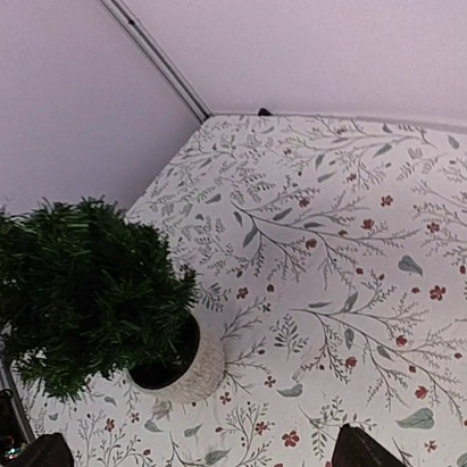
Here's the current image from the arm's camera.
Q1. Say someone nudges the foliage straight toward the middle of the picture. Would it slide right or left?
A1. Right

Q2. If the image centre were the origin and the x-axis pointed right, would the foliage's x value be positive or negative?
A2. Negative

